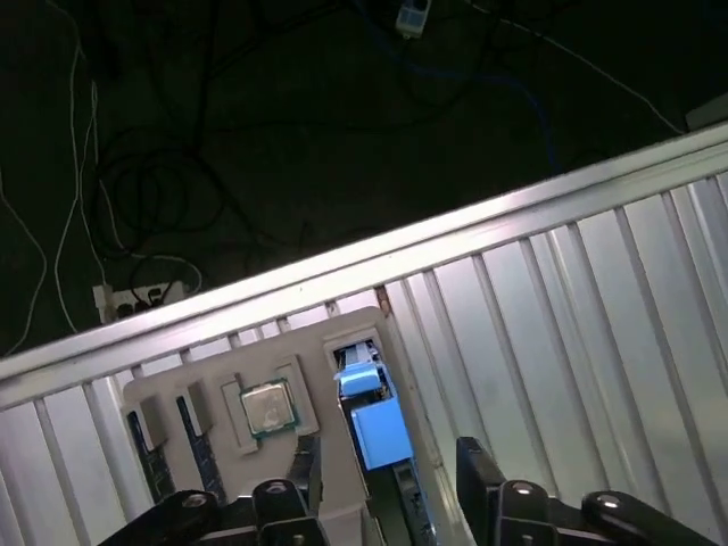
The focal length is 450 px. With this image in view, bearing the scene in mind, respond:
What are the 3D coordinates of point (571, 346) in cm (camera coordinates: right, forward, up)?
(16.3, 35.2, -5.3)

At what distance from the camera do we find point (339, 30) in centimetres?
117.8

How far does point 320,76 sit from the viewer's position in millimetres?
1178

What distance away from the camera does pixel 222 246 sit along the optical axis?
1180 millimetres

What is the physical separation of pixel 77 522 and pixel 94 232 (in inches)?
40.37

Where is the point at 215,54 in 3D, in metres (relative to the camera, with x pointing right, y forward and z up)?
(-0.389, 1.170, 0.590)

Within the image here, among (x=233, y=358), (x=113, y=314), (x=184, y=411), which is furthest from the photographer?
(x=113, y=314)

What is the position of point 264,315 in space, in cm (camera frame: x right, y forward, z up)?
(-7.7, 34.9, -2.8)

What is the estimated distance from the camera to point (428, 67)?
1188mm

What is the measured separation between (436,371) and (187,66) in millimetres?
1158

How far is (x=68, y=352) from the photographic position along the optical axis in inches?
13.57

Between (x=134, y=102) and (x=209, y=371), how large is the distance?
1106 mm

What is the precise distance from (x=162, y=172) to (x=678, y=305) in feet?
3.86

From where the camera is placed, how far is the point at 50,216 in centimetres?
118.8

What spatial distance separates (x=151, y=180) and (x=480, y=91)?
0.90 metres

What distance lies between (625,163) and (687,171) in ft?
0.17

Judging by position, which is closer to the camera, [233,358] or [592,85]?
[233,358]

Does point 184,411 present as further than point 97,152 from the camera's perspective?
No

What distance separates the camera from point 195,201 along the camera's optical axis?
118.0cm

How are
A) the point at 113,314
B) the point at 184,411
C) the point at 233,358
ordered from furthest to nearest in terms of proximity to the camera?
the point at 113,314 > the point at 233,358 > the point at 184,411

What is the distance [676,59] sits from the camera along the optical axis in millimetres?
1207

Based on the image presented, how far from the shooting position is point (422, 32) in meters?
1.19

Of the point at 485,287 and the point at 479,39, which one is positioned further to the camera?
the point at 479,39
